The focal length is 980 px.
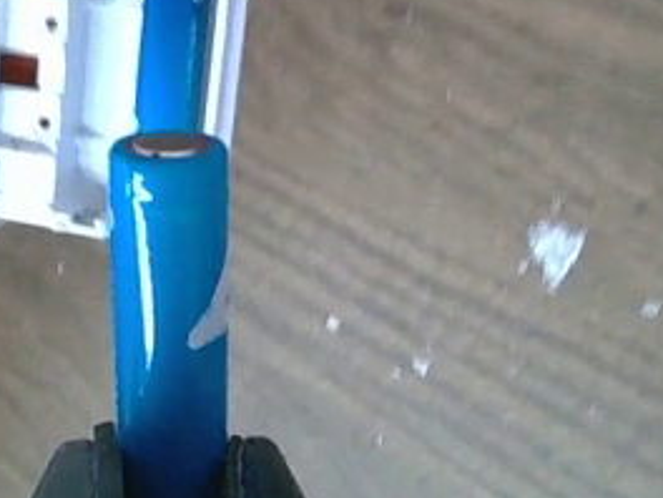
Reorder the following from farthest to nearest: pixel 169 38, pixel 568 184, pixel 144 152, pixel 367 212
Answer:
pixel 367 212, pixel 568 184, pixel 169 38, pixel 144 152

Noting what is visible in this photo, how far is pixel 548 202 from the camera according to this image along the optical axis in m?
0.318

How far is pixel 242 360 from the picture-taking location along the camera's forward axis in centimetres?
35.9

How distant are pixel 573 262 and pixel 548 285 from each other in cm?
1.1

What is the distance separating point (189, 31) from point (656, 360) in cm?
22.0

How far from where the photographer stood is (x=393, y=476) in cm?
34.9

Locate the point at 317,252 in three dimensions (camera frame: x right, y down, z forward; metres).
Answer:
(-0.006, 0.001, 0.344)

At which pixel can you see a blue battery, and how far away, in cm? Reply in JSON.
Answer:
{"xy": [172, 348], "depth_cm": 8.4}

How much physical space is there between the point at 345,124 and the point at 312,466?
12.1 centimetres

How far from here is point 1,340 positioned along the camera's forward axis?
39.0cm

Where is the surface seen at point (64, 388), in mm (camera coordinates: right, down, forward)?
(-106, 55, 385)

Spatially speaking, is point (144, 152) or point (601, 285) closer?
point (144, 152)

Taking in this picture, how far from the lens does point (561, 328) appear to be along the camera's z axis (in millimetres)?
324

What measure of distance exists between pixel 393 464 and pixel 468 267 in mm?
74

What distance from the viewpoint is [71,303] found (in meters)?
0.377

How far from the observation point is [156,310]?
82 millimetres

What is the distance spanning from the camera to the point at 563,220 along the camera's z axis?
0.318 m

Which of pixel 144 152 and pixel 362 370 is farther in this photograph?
pixel 362 370
